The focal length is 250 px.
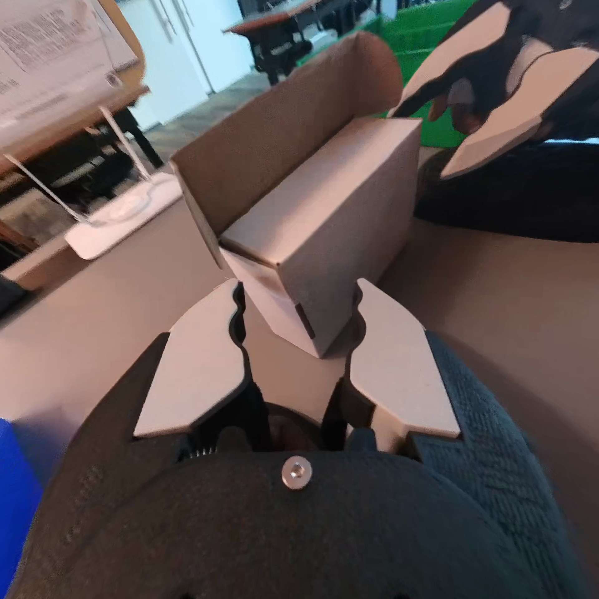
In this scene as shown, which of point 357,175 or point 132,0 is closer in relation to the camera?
point 357,175

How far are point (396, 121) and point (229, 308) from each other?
172 millimetres

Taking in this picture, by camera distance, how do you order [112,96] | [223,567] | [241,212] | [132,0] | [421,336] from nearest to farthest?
[223,567], [421,336], [241,212], [112,96], [132,0]

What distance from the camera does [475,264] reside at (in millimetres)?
214

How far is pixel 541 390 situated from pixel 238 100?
457.3 cm

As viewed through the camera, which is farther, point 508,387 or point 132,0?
point 132,0

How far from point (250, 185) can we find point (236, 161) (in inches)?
0.61

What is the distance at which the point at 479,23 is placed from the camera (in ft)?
0.564

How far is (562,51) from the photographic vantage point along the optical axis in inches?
5.85

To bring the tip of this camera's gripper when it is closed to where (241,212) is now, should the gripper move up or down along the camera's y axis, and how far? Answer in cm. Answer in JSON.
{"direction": "up", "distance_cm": 4.1}

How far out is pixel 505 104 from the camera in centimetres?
15.8

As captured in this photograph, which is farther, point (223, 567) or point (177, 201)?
point (177, 201)

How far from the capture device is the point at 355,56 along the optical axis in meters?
0.158

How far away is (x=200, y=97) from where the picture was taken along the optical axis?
408.0cm

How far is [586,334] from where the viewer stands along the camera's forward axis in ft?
0.532

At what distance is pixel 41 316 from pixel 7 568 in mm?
318

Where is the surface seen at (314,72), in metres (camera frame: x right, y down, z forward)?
(0.008, -0.127, 0.141)

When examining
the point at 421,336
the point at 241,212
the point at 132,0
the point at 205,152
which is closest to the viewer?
the point at 421,336

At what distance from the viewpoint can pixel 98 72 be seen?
1.158ft

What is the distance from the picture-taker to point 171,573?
1.50 inches

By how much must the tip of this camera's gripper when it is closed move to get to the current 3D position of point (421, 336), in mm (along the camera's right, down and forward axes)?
(43, 23, -56)

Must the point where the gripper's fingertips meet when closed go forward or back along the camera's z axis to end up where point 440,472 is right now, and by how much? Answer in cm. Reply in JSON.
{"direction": "back", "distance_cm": 9.1}

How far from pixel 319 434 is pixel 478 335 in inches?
5.15

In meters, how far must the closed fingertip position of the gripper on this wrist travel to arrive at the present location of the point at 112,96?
0.458

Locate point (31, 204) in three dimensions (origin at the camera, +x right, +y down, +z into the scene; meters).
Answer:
(-3.391, -1.199, 3.181)

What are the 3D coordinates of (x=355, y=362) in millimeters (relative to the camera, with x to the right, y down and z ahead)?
(17, 20, 78)

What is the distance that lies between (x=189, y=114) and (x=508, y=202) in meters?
4.918
